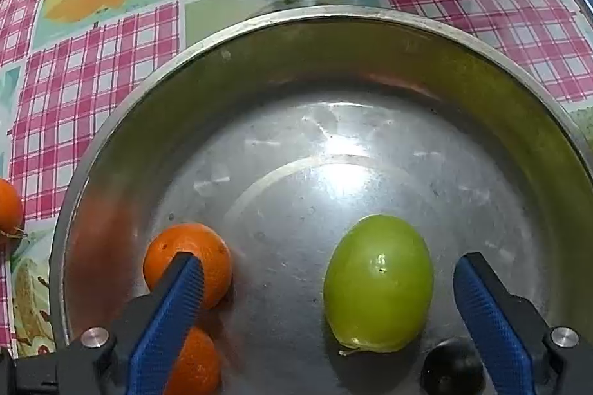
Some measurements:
Input: Please check if the green fruit's width goes beyond 5 cm. True or false?
Output: false
Input: Need depth of the dark plum from the camera. No need to be exact.
Output: about 12 cm
Input: Please tell me the depth of the green fruit as seen from the camera. No need to be exact.
Output: about 12 cm
